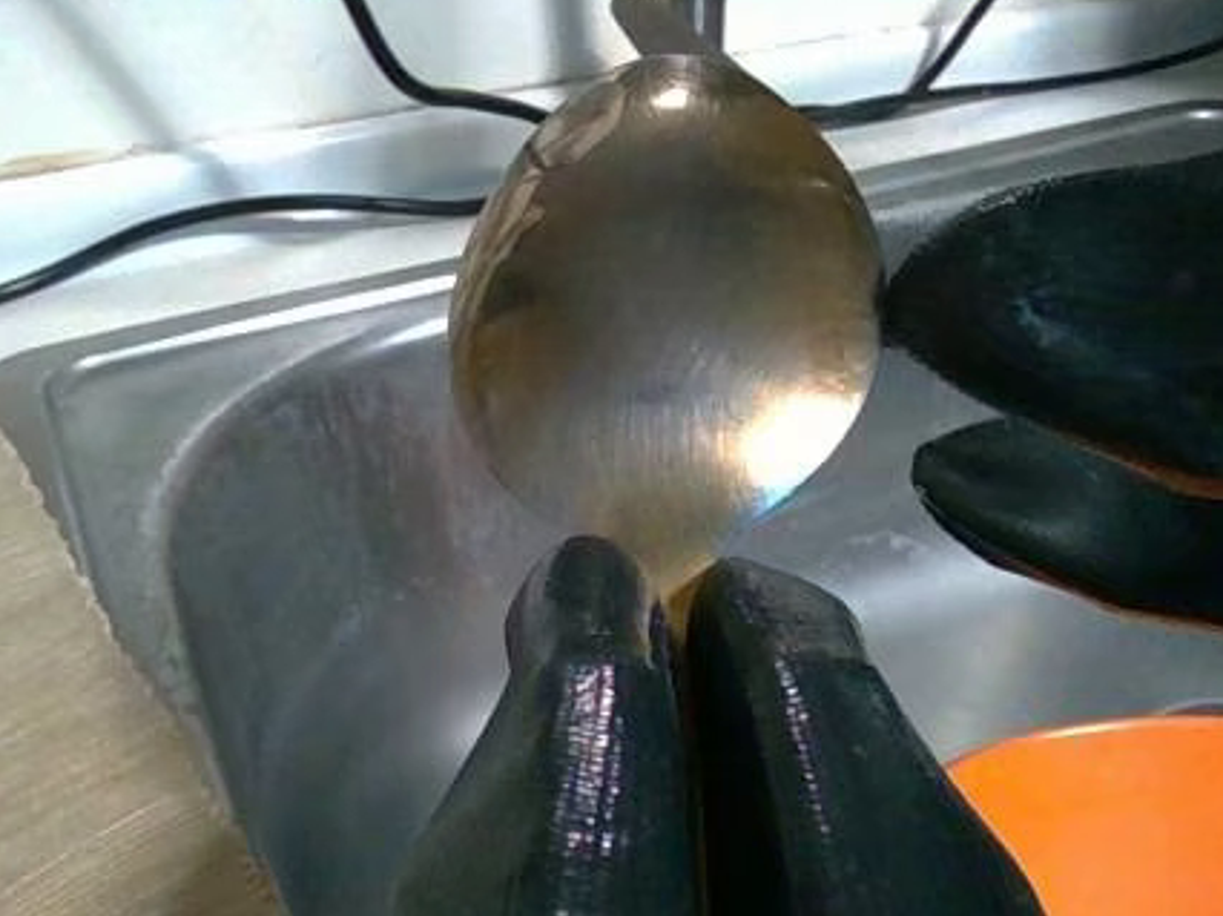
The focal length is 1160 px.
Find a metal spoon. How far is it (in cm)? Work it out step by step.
Position in the image: (658, 337)
Edges: (541, 513), (795, 113)
Span in the image = √((795 - 541)² + (513 - 113)²) = 474 px
Real span ≈ 5.1 cm
Depth = focal length · real span / span in the image = 1160 · 5.1 / 474 = 12.5 cm
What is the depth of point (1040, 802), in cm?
34.9
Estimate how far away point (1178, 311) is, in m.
0.093
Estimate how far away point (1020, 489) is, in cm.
13.2
